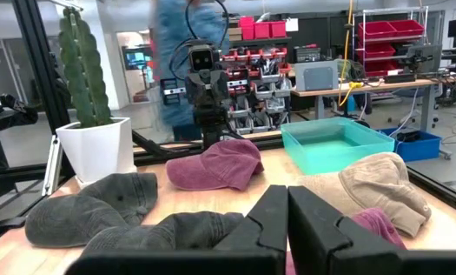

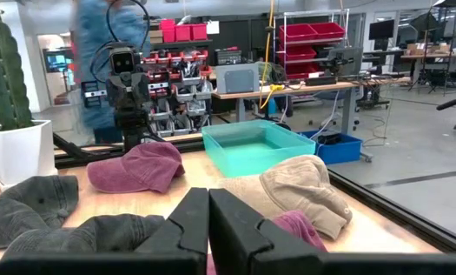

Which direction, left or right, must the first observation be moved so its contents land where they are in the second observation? left
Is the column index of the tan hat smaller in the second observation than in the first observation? yes
